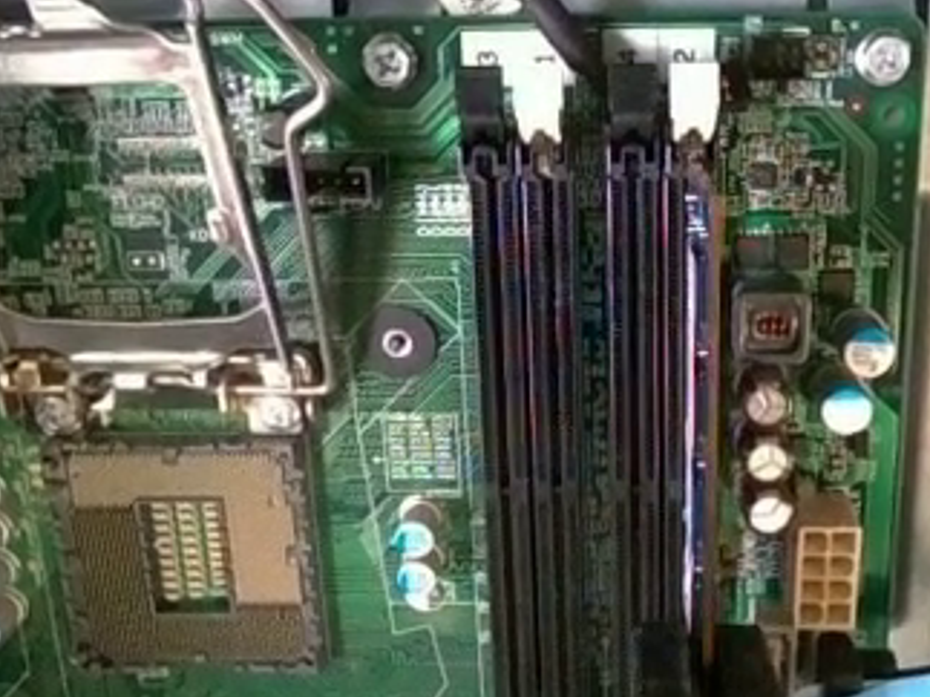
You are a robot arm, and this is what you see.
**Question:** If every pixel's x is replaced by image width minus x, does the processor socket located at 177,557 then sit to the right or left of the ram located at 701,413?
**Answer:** right

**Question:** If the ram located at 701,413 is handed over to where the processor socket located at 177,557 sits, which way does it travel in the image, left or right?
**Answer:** left

